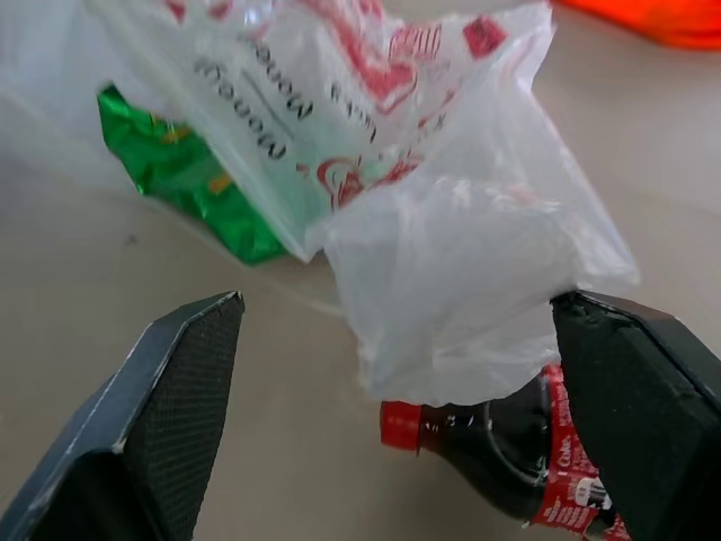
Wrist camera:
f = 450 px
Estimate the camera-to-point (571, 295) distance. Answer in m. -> 0.092 m.
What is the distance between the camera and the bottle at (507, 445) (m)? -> 0.133 m.
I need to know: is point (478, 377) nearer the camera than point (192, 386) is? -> No.
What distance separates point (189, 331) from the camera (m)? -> 0.075 m.
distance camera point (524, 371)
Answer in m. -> 0.111 m.
